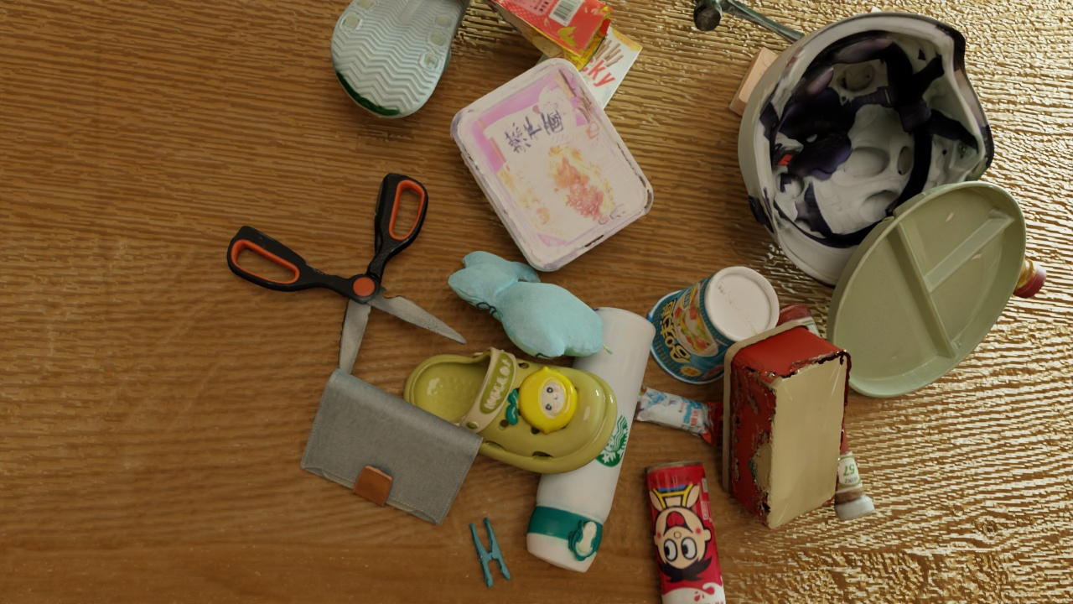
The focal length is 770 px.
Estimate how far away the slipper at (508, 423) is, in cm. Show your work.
Edge pixels: (406, 381), (612, 434)
Actual span across the line of sight ≈ 17.4 cm
Apparent span = √((612 − 406)² + (434 − 381)²) = 213 px
Distance = focal length × actual span ÷ apparent span = 770 × 17.4 ÷ 213 = 62.9 cm
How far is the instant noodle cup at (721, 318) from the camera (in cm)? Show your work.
Edge pixels: (659, 366), (759, 273)
Actual span across the line of sight ≈ 12.7 cm
Apparent span = √((759 − 659)² + (366 − 273)²) = 137 px
Distance = focal length × actual span ÷ apparent span = 770 × 12.7 ÷ 137 = 71.4 cm
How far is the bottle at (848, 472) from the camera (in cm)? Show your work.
Edge pixels: (791, 304), (857, 517)
Actual span across the line of sight ≈ 21.4 cm
Apparent span = √((857 − 791)² + (517 − 304)²) = 223 px
Distance = focal length × actual span ÷ apparent span = 770 × 21.4 ÷ 223 = 73.9 cm
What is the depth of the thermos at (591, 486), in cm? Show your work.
Edge pixels: (626, 310), (553, 565)
Actual span across the line of sight ≈ 23.1 cm
Apparent span = √((626 − 553)² + (565 − 310)²) = 265 px
Distance = focal length × actual span ÷ apparent span = 770 × 23.1 ÷ 265 = 67.1 cm
